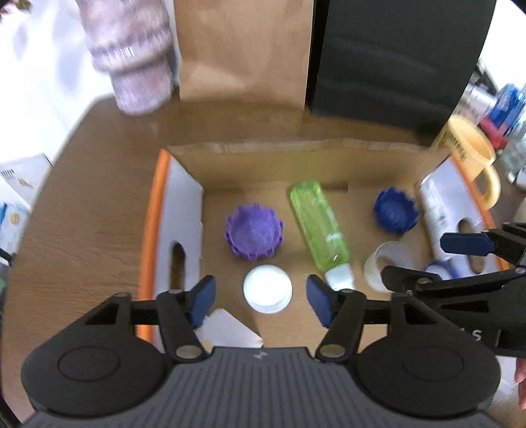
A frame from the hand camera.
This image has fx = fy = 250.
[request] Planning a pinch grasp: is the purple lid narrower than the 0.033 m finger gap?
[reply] no
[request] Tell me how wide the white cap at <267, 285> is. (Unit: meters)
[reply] 0.041 m
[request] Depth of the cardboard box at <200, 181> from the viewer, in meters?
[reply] 0.248 m
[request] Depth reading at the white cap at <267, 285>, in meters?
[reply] 0.202 m
